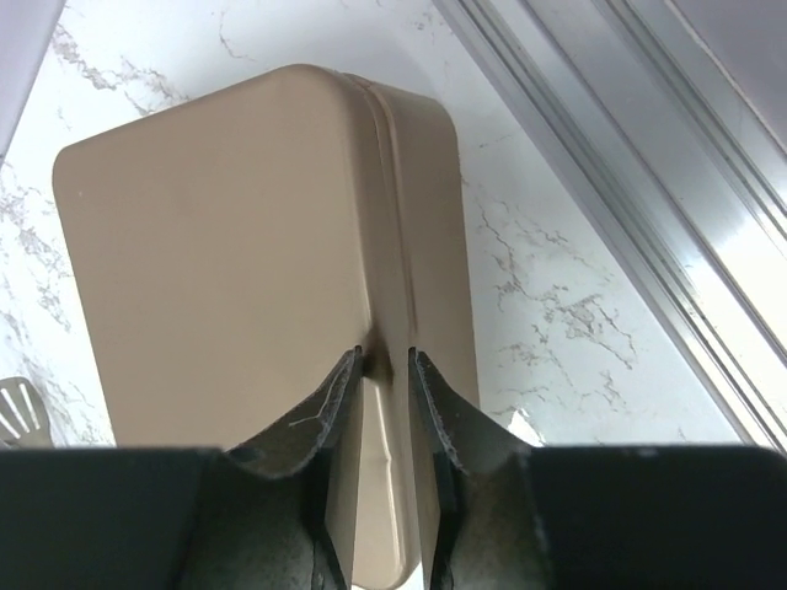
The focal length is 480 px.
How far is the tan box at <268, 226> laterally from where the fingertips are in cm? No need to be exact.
left: 4 cm

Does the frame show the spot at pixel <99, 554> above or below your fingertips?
below

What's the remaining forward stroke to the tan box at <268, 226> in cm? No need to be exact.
4 cm

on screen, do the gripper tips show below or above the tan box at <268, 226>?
below

